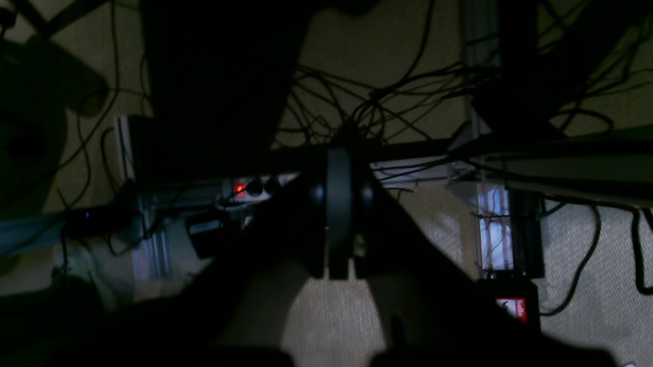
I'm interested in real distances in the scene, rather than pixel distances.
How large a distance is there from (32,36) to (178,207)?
71.3 cm

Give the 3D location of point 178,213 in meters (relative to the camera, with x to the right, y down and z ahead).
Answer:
(-0.349, 0.071, 0.732)

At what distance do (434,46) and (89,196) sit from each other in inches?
38.86

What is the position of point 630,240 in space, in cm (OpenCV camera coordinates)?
(63.3, 11.9, 60.7)

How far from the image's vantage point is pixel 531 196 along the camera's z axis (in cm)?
56.8

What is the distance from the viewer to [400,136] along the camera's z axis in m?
0.693

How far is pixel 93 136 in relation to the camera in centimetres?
85.7

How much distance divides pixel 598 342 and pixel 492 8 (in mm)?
735

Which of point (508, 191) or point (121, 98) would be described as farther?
point (121, 98)

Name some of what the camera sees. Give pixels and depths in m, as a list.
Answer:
- red light (240, 188): 0.646 m

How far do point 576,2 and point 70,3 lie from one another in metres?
1.264

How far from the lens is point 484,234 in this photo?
605 millimetres

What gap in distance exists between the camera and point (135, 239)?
0.762 meters

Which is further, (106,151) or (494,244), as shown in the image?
(106,151)

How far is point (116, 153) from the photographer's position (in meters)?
0.839

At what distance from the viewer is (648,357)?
61.0cm

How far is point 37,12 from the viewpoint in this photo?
2.878 feet
